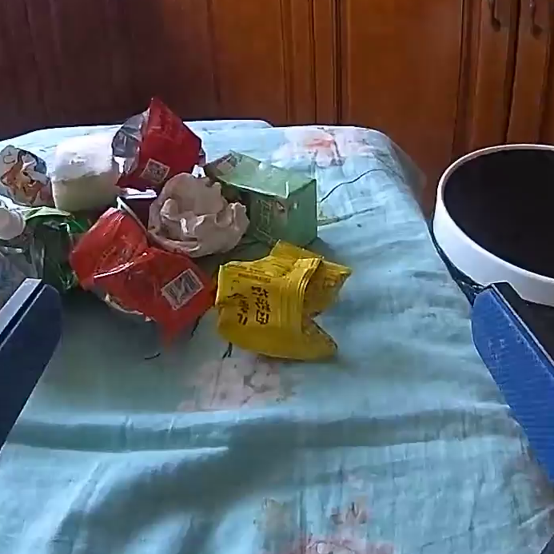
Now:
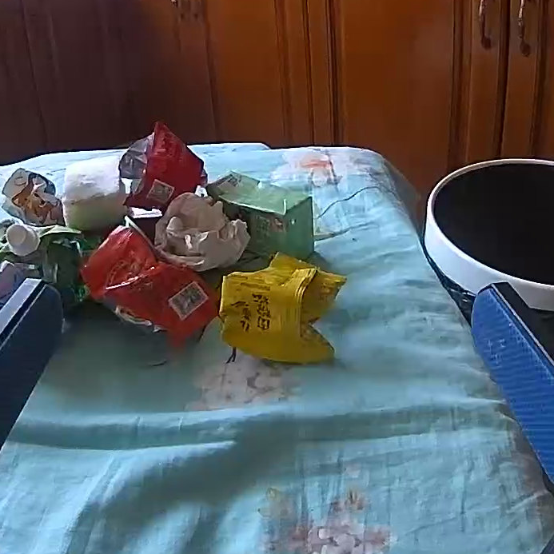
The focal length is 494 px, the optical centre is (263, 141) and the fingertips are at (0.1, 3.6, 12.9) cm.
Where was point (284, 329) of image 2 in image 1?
[284, 323]
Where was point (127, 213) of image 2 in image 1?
[119, 194]
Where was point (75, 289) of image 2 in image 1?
[63, 276]
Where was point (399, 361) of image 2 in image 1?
[406, 360]
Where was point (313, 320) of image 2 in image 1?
[316, 314]
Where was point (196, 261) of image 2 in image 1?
[191, 247]
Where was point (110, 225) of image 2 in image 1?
[101, 207]
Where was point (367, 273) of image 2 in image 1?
[373, 262]
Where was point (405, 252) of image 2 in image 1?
[413, 240]
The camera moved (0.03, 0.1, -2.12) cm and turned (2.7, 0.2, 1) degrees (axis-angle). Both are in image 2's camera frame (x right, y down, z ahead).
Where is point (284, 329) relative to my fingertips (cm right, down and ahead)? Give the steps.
In image 1: (284, 323)
Lens distortion: small
With the camera's turn undone = (284, 323) rotated by (-2.7, -0.2, -1) degrees = (286, 350)
Parallax in y = 350 - 329 = 21 px
Pixels from centre = 350 - 141 = 209 px
Depth = (focal length * move down - pixels from centre * move ahead) / parallax = (494 * 0.1 - 209 * (-2.12)) / 21 = (49.4 - (-443.08)) / 21 = 492.48 / 21 = 23.5 cm
Right of the camera: about 1.0 cm
Down from the camera: about 9.4 cm
Offset = (right, down, depth) - fingertips = (1.0, 9.4, 23.5) - (0.1, 3.6, 12.9) = (0.9, 5.8, 10.6) cm
Between the fingers? no
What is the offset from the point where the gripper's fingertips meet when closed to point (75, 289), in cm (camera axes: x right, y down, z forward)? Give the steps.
In image 1: (63, 276)
Lens distortion: too large to triangulate
Depth: about 28.4 cm
Right of the camera: about -11.8 cm
Down from the camera: about 9.3 cm
Offset = (right, down, depth) - fingertips = (-11.8, 9.3, 28.4) - (0.1, 3.6, 12.9) = (-11.9, 5.7, 15.5) cm
Between the fingers? no
